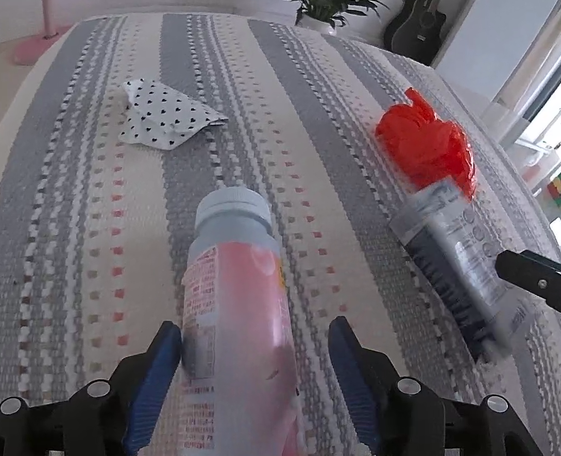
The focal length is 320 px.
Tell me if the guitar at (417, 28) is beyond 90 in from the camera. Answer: no
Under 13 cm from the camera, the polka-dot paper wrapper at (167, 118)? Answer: no
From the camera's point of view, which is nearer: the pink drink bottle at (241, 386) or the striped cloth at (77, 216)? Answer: Should be the pink drink bottle.
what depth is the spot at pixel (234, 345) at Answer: It's 9.9 cm away.
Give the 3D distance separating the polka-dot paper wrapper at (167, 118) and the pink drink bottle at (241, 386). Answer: I get 18.4 cm.
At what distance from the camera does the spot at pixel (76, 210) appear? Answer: Roughly 16.1 cm from the viewpoint.
